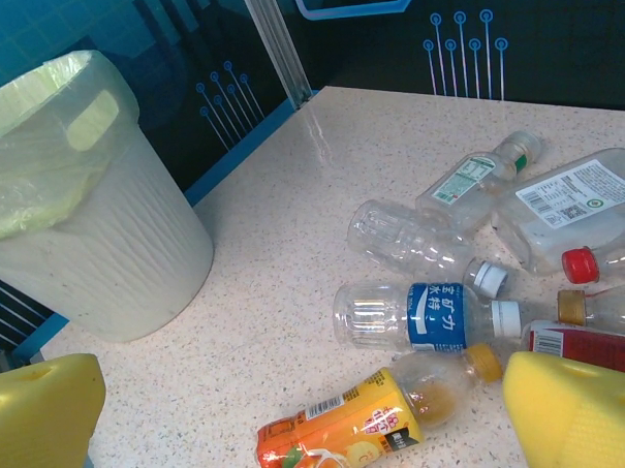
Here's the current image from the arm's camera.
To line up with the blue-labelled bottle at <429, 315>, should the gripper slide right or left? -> right
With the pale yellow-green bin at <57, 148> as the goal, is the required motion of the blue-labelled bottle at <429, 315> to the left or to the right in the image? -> left
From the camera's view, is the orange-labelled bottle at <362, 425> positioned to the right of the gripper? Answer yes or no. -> yes
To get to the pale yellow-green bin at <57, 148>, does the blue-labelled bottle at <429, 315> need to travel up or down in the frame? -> up
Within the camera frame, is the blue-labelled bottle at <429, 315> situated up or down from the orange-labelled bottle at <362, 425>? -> up
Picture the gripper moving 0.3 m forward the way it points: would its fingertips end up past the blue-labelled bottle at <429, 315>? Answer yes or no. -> yes
